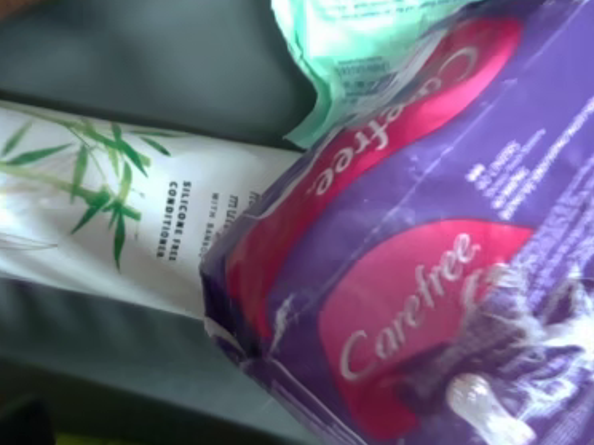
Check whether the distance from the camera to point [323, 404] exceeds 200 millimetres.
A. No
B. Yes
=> A
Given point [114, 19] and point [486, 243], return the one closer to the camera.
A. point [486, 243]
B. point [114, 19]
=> A
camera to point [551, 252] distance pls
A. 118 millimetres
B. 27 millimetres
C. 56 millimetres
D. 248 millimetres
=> A
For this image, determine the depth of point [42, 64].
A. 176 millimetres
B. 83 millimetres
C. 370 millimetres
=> A
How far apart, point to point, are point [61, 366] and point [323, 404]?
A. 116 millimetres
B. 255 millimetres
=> A
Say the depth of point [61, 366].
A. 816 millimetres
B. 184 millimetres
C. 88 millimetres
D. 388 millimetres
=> B
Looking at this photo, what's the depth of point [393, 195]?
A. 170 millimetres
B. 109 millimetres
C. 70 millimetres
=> B
